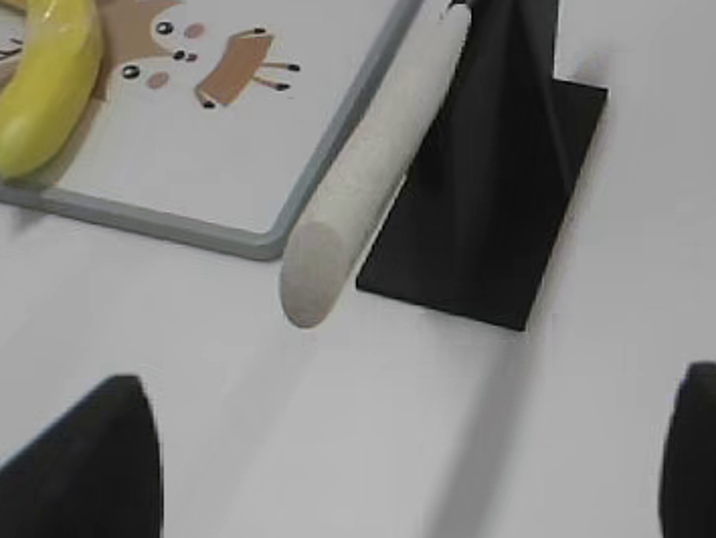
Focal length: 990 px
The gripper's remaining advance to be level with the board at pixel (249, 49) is 43.2 cm.
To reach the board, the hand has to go left.
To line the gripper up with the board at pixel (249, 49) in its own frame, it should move 8.2 cm to the left and 5.2 cm down.
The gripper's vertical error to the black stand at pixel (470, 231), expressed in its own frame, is 9.2 cm down.
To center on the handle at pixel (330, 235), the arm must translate left.
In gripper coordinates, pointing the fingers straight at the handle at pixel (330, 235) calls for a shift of 2.1 cm to the left and 3.7 cm down.
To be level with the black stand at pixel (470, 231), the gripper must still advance 27.5 cm.
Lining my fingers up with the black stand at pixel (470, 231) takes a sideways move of 2.7 cm to the right.
